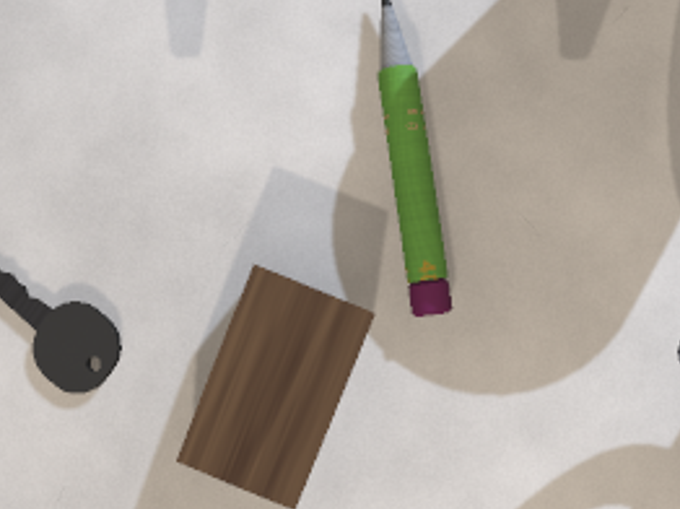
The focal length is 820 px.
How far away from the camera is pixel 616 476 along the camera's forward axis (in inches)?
7.95

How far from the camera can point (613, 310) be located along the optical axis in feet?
0.67

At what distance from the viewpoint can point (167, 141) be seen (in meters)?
0.21

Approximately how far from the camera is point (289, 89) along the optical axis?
0.693ft

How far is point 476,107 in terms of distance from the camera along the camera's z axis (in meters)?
0.21

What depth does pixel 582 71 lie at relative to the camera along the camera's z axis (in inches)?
8.29

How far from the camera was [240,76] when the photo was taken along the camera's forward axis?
0.21 meters

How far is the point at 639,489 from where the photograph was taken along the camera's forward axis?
0.661ft
